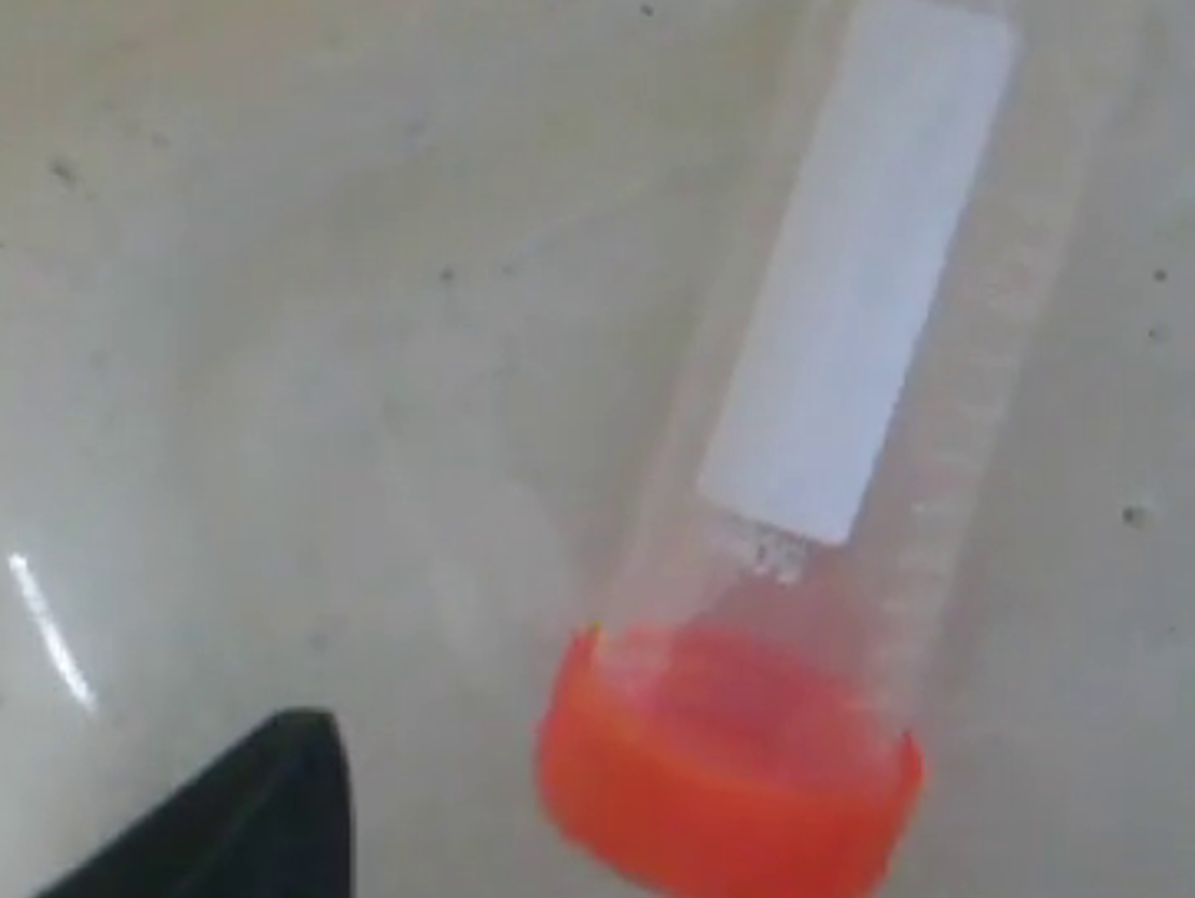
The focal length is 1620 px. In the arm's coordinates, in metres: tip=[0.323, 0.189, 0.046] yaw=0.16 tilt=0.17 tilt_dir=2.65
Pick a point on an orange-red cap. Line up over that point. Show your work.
Orange-red cap: pixel (734, 780)
Going straight down, the gripper lands at: (847, 609)
Error right in the image ≈ -0.007 m
Error up in the image ≈ -0.003 m
Image right, in the arm's axes = (cos(yaw), sin(yaw)) = (cos(0.16), sin(0.16)) = (0.987, 0.159)
Image up, in the arm's axes = (-sin(yaw), cos(yaw)) = (-0.159, 0.987)
Move = error right * image right + error up * image up = -0.007 * (0.987, 0.159) + (-0.003) * (-0.159, 0.987) = (-0.006, -0.004) m
New position = tip + move = (0.323, 0.189) + (-0.006, -0.004) = (0.317, 0.185) m
Length of the move = sqrt((-0.006)^2 + (-0.004)^2) = 0.007 m
Lined up to begin with (within 0.02 m)? 0.007 < 0.02, so yes
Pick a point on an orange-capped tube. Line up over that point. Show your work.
Orange-capped tube: pixel (942, 74)
Going straight down, the gripper lands at: (847, 609)
Error right in the image ≈ 0.007 m
Error up in the image ≈ 0.052 m
Image right, in the arm's axes = (cos(yaw), sin(yaw)) = (cos(0.16), sin(0.16)) = (0.987, 0.159)
Image up, in the arm's axes = (-sin(yaw), cos(yaw)) = (-0.159, 0.987)
Move = error right * image right + error up * image up = 0.007 * (0.987, 0.159) + 0.052 * (-0.159, 0.987) = (-0.001, 0.052) m
New position = tip + move = (0.323, 0.189) + (-0.001, 0.052) = (0.322, 0.241) m
Length of the move = sqrt((-0.001)^2 + 0.052^2) = 0.052 m
Lined up to begin with (within 0.02 m)? 0.052 >= 0.02, so no
